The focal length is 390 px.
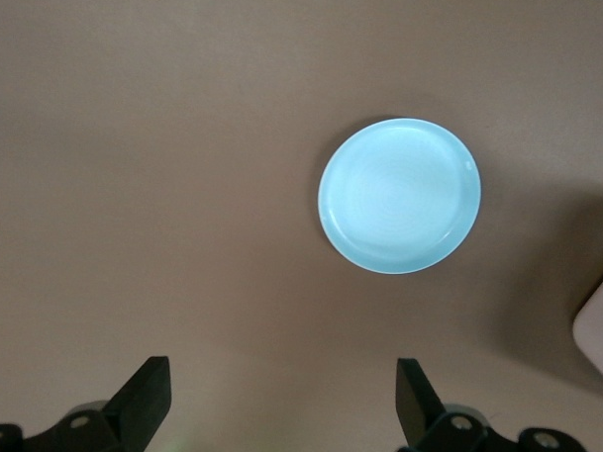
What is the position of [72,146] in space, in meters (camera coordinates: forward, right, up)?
(0.468, -0.277, 0.096)

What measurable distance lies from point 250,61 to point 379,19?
0.14 m

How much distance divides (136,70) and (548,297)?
57.7 centimetres

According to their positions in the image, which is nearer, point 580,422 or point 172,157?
point 172,157

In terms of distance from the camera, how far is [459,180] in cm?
44.1

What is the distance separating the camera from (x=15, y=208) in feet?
1.63

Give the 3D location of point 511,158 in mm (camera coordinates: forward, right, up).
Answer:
(440, 243, 78)

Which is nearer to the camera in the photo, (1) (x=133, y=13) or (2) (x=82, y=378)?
(1) (x=133, y=13)

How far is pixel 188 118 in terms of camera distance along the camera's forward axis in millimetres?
449

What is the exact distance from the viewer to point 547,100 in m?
0.42

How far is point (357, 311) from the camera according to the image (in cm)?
51.4

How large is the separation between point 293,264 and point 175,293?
16.8cm

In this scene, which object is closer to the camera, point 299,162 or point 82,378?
point 299,162

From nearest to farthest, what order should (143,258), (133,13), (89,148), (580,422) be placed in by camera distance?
1. (133,13)
2. (89,148)
3. (143,258)
4. (580,422)

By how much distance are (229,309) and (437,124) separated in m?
0.35

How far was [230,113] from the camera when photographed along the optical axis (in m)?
0.44

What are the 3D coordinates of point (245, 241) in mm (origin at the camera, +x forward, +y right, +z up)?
(493, -72, -21)

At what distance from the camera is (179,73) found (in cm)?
43.4

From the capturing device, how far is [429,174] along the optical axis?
445 millimetres

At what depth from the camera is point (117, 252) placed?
0.51 metres

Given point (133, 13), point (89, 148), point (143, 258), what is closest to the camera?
point (133, 13)

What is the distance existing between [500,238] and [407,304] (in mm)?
143

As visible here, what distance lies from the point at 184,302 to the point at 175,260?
6.2 centimetres
